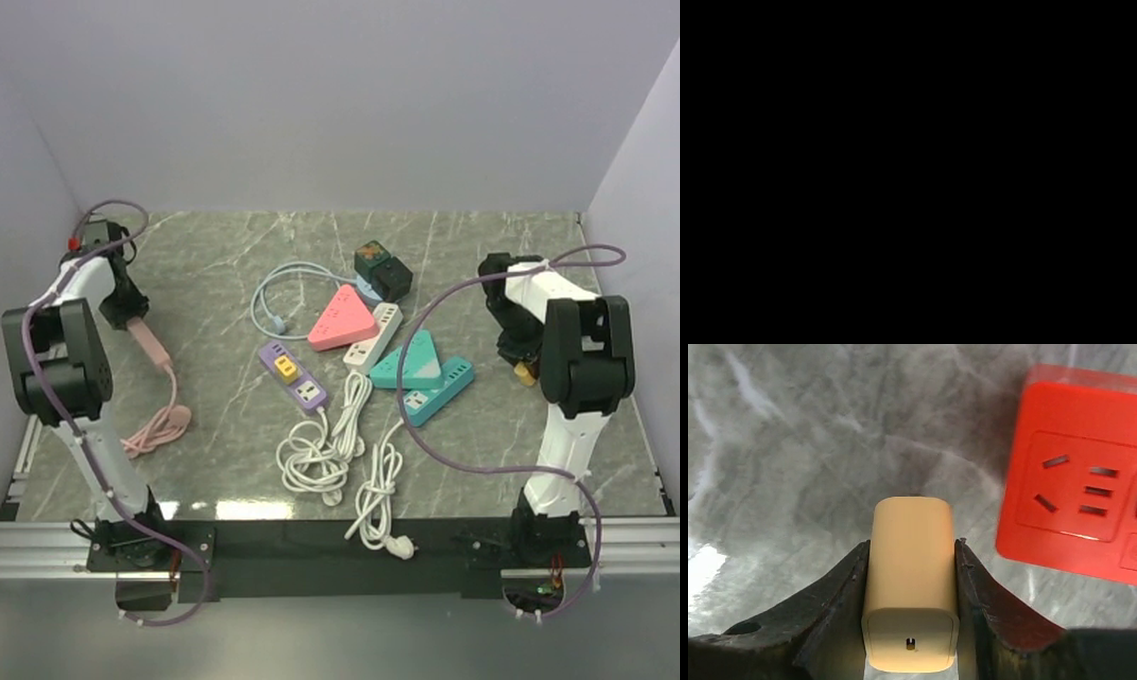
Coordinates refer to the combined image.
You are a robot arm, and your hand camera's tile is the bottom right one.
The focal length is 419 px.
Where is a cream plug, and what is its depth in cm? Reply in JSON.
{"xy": [911, 602], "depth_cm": 11.3}
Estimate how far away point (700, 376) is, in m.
0.117
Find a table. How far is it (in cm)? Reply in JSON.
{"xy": [741, 410], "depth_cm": 12.6}
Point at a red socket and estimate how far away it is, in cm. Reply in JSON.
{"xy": [1111, 490], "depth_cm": 12.4}
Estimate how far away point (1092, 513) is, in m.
0.128
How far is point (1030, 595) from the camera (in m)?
0.238
